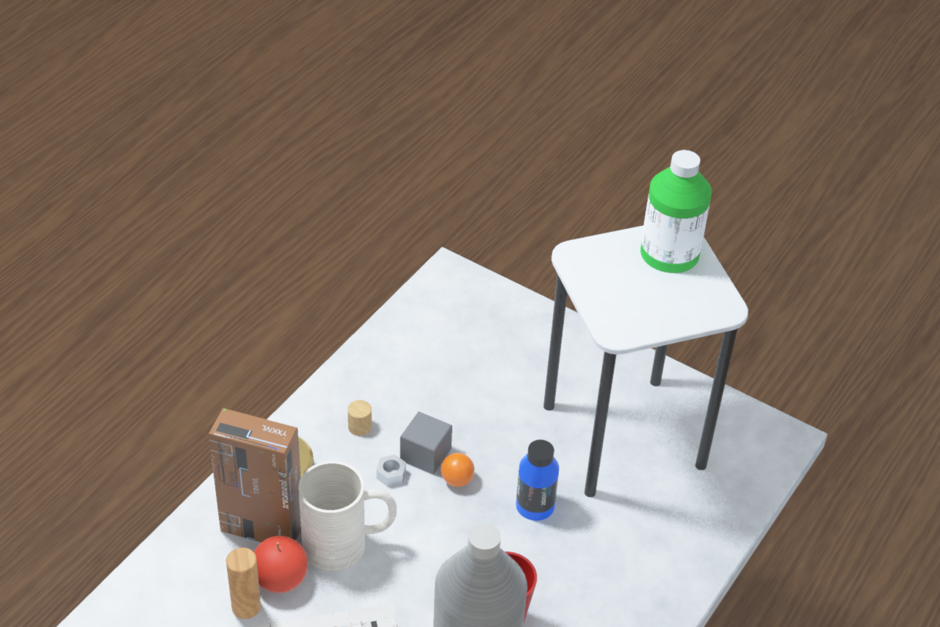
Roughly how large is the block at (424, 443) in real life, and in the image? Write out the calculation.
Physical size ≈ 6.2 cm
Edge pixels: (415, 466), (435, 419)
Apparent size = √((435 - 415)² + (466 - 419)²) = 51 px
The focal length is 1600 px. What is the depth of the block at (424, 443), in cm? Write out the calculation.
Distance from the camera = focal length × physical size / apparent size = 1600 × 6.2 / 51 = 194.5 cm
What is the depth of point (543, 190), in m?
3.237
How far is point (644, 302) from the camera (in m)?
1.753
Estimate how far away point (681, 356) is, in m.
2.928
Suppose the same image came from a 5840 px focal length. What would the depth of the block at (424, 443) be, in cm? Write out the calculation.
Distance from the camera = focal length × physical size / apparent size = 5840 × 6.2 / 51 = 710.0 cm
